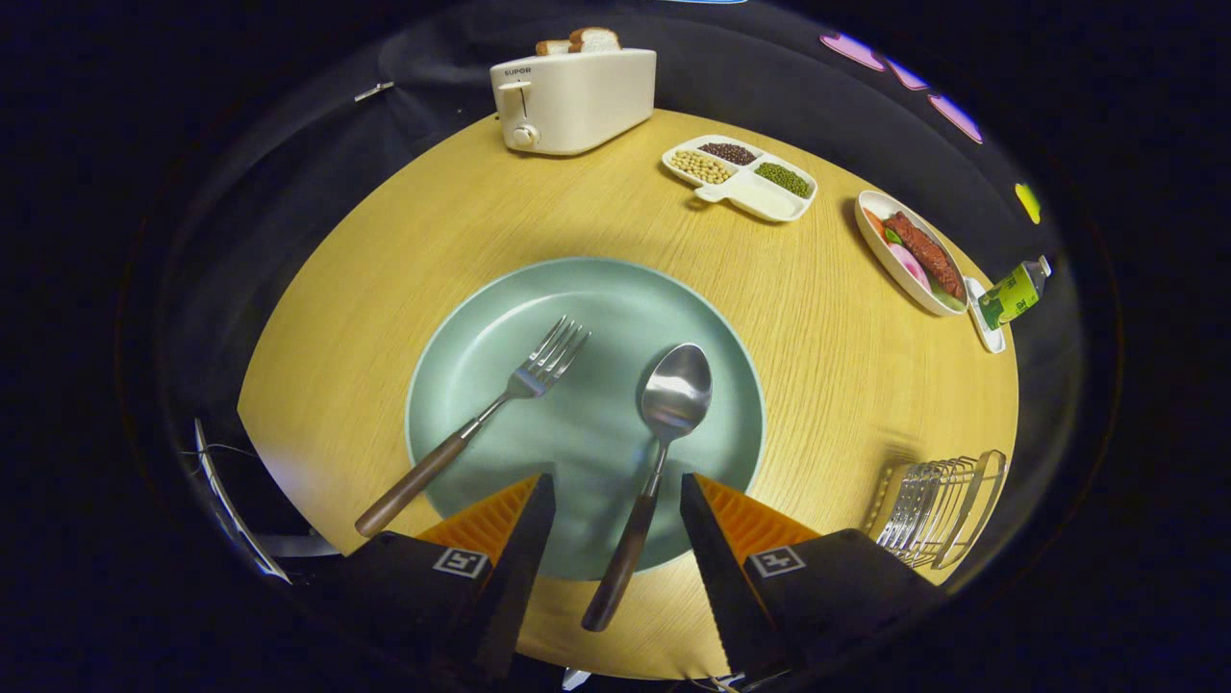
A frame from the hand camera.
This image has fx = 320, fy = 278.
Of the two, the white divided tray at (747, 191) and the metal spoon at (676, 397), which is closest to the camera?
metal spoon

